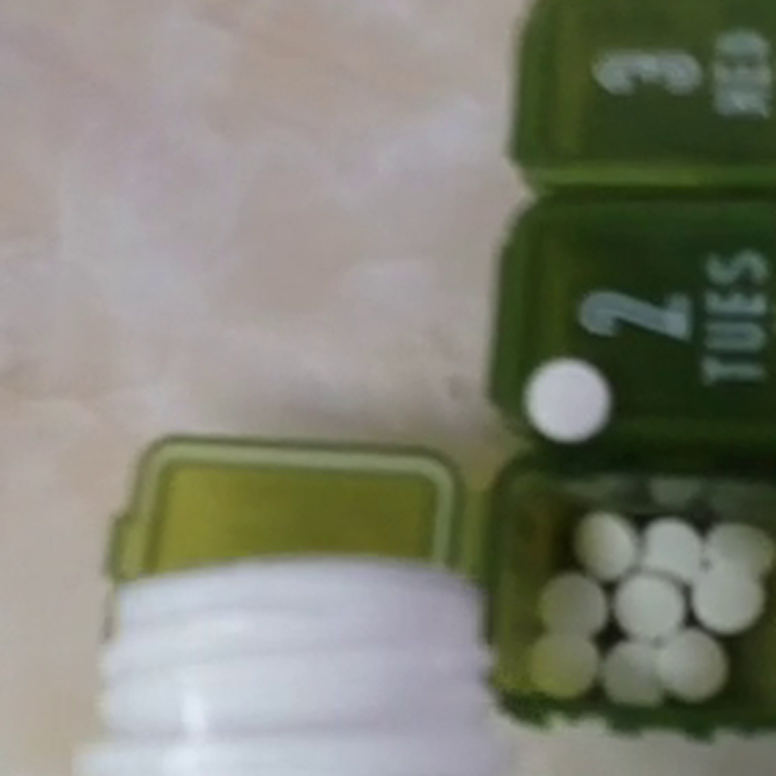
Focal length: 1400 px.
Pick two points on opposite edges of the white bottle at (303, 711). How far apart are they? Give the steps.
Physical span ≈ 2.5 cm
Edges: (102, 711), (492, 711)
Span in the image = 492 - 102 = 390 px
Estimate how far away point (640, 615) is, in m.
0.144
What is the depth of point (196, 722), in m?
0.080
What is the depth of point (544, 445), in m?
0.153
